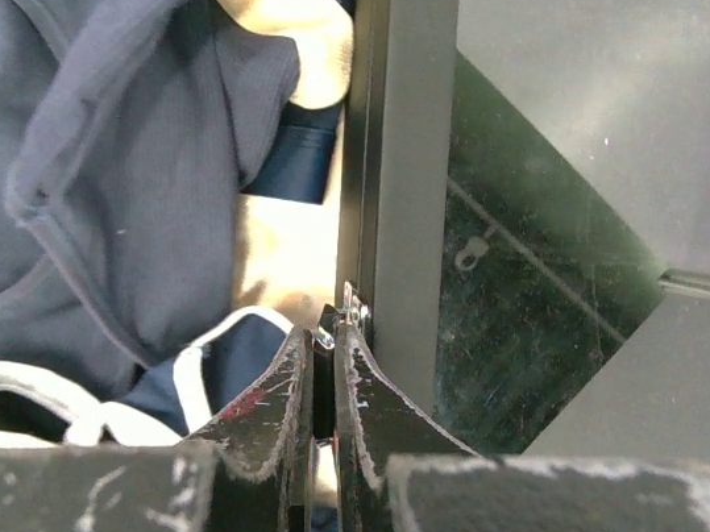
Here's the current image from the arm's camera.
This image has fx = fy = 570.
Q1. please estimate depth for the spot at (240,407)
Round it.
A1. I'd estimate 9 centimeters.

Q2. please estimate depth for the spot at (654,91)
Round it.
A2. I'd estimate 25 centimeters.

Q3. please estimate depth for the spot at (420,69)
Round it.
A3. I'd estimate 14 centimeters.

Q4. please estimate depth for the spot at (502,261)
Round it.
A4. I'd estimate 25 centimeters.

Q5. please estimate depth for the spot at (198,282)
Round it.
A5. I'd estimate 22 centimeters.

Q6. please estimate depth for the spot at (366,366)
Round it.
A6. I'd estimate 11 centimeters.

